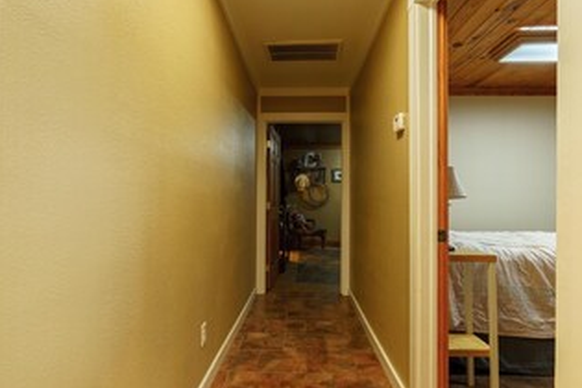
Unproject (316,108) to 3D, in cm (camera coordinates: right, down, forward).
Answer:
(30, -98, 438)

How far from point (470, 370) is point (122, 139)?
2188 mm

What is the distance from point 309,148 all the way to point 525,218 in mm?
4988

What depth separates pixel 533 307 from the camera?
7.55 ft

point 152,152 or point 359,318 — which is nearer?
point 152,152

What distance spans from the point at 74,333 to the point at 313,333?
2.40 meters

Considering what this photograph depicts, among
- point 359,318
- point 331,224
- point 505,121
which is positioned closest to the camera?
point 359,318

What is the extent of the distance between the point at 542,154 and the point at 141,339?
4747 millimetres

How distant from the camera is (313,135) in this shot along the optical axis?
8025 mm

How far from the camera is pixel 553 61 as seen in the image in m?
3.53

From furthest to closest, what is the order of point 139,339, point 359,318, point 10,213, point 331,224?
point 331,224 > point 359,318 > point 139,339 > point 10,213

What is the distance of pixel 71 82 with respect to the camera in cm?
91

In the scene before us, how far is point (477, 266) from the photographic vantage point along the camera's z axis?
2.36 metres

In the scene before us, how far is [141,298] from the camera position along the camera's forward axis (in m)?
1.28

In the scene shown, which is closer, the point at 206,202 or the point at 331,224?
the point at 206,202

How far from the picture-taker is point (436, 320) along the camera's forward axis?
5.78 feet

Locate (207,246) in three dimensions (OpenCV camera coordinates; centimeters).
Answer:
(-46, 29, 214)

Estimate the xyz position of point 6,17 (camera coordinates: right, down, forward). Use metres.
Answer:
(-0.53, -0.33, 0.71)

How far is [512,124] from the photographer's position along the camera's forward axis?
4.48 m

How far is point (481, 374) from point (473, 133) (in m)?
2.90

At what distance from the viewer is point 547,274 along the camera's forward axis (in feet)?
7.62

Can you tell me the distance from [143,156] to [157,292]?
1.67 ft

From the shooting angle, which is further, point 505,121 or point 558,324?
point 505,121
